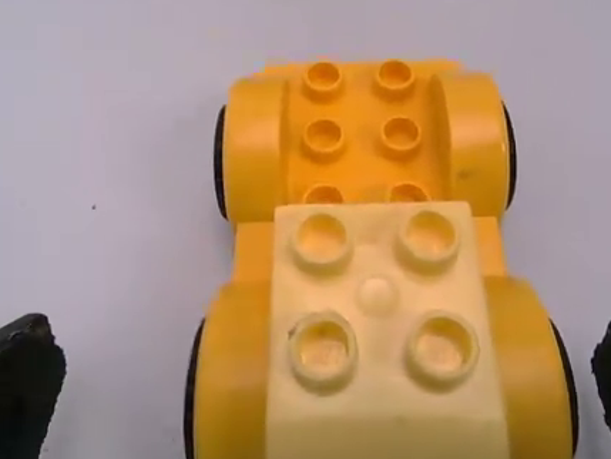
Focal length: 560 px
fingers to the pale yellow brick at [383, 411] how far
A rough figure will do.
Answer:
1 inch.
